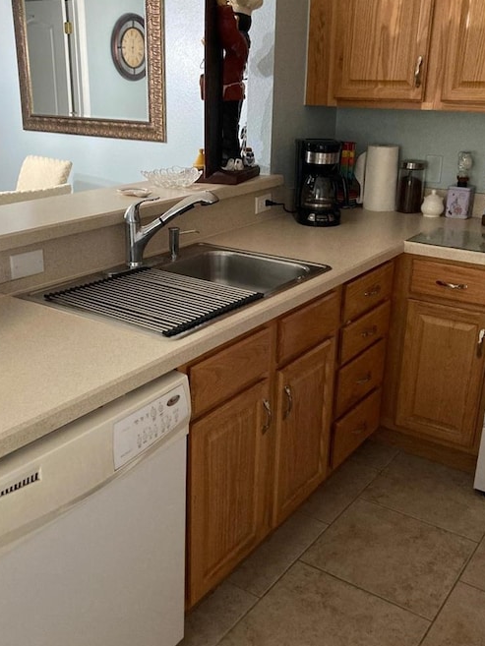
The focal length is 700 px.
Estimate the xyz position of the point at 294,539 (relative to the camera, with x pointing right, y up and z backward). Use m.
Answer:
(0.18, -0.74, -2.37)

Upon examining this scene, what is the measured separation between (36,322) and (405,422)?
66.5 inches

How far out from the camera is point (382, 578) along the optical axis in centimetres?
220

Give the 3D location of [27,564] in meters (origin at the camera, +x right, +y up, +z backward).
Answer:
(-0.39, -0.43, -1.23)

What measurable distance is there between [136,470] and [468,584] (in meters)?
1.28

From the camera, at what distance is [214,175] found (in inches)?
105

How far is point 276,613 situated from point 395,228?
1569 mm

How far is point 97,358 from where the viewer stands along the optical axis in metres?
1.48

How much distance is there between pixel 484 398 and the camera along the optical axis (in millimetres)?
2637

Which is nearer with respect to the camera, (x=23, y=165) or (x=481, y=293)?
(x=481, y=293)

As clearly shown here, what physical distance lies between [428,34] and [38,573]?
2.37 m

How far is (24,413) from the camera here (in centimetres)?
124

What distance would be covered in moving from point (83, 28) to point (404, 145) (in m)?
2.28

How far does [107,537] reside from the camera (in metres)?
1.42

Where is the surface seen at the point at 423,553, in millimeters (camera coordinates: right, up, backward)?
(598, -762, -2323)

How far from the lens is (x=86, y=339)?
1.58 meters

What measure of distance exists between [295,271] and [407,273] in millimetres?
604

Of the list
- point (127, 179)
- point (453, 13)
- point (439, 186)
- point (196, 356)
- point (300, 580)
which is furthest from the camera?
point (127, 179)

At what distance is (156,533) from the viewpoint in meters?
1.57

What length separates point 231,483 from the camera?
6.31 feet

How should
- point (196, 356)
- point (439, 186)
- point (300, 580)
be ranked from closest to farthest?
1. point (196, 356)
2. point (300, 580)
3. point (439, 186)

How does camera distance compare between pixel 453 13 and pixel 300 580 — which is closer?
pixel 300 580

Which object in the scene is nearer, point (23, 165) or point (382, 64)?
point (382, 64)
